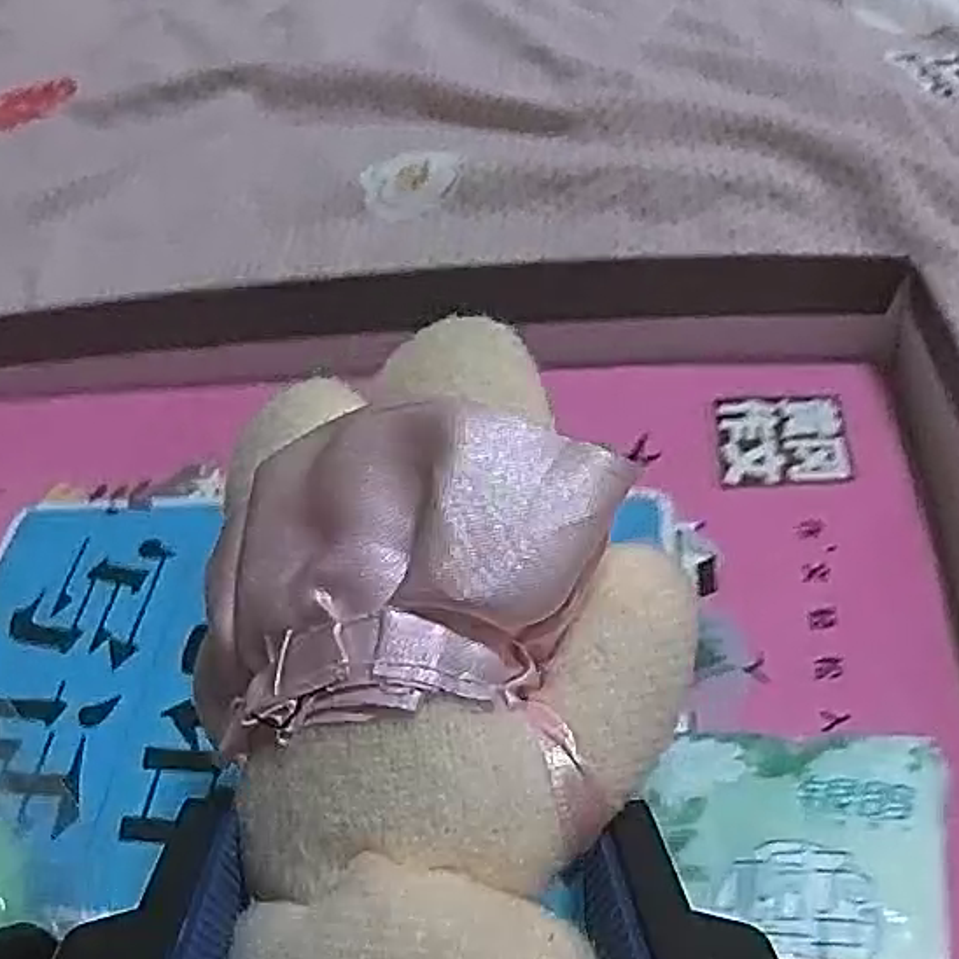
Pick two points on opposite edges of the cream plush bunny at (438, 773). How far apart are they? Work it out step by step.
True span: about 4.3 cm
Endpoints: (229, 751), (631, 794)
Span in pixels = sqrt((631 - 229)^2 + (794 - 751)^2) = 404 px
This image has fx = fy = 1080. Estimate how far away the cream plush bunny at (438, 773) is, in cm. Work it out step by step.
Depth = focal length * true span / span in pixels = 1080 * 4.3 / 404 = 11.5 cm
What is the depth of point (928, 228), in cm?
27.8
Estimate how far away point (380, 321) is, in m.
0.28
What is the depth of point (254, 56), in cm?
42.9
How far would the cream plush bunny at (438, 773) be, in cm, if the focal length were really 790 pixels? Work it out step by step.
Depth = focal length * true span / span in pixels = 790 * 4.3 / 404 = 8.4 cm
